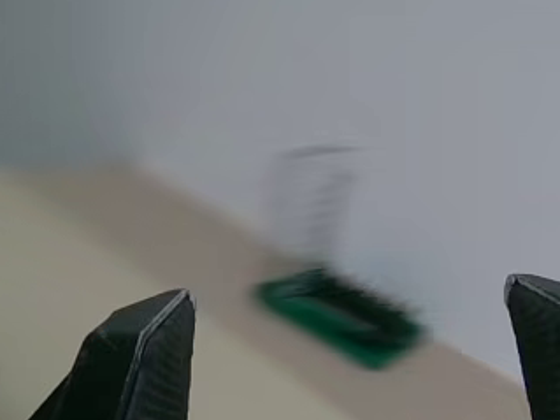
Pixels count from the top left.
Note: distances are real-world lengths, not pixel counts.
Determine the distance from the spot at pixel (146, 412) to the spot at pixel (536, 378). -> about 5.0 cm
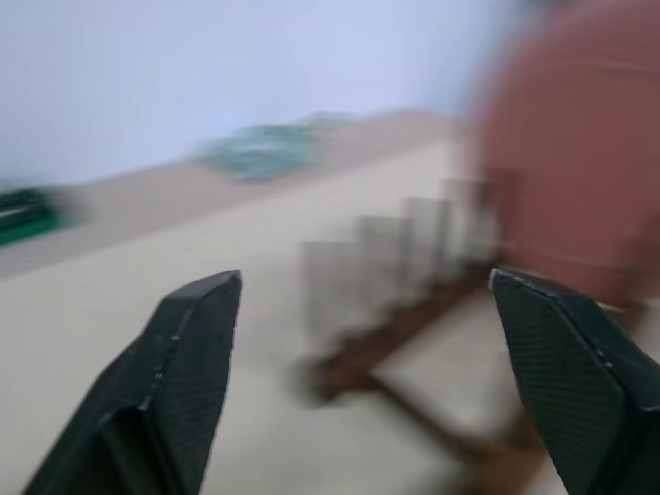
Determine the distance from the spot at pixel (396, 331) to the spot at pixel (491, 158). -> about 13.5 cm
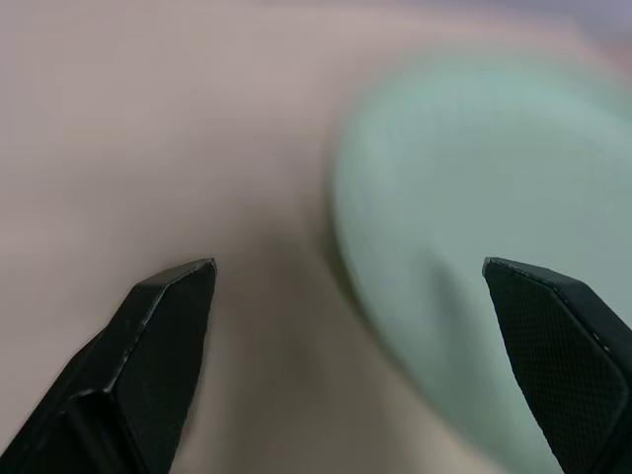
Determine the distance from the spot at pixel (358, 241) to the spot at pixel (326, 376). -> about 4.4 cm
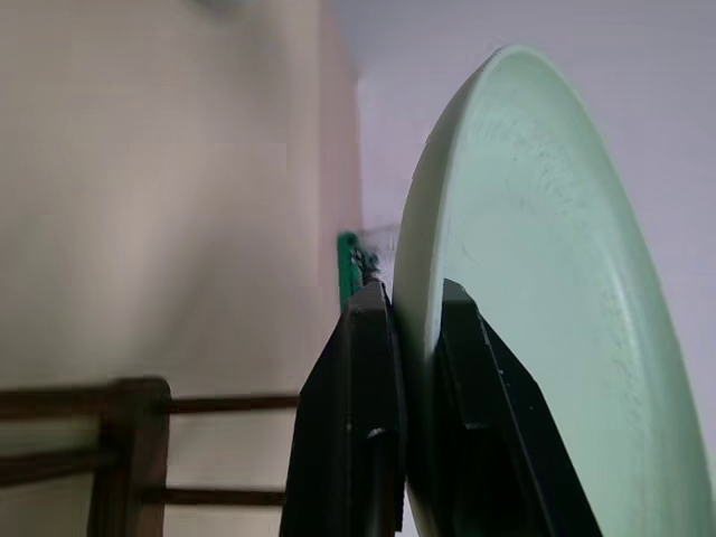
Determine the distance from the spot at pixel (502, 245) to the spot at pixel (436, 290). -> about 9.0 cm
